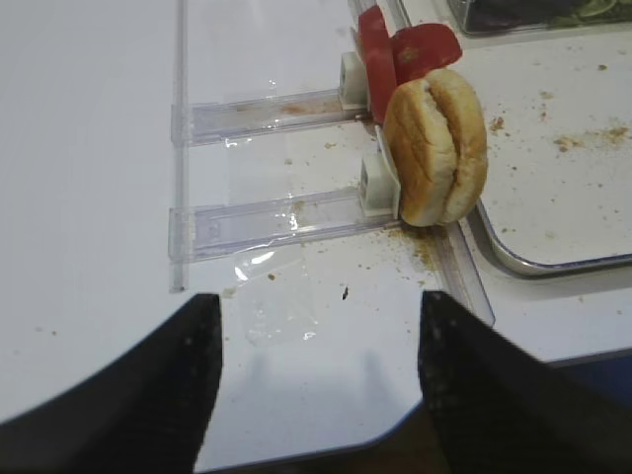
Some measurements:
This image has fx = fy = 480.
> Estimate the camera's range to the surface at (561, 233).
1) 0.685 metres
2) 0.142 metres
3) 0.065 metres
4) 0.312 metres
4) 0.312 metres
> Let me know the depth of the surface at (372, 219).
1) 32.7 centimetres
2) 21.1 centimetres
1) 32.7 centimetres
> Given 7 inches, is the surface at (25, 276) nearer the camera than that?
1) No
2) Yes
1) No
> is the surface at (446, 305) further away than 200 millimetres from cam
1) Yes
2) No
2) No
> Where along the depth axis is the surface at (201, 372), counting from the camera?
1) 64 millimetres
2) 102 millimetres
2) 102 millimetres
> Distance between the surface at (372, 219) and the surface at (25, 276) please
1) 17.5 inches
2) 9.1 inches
2) 9.1 inches
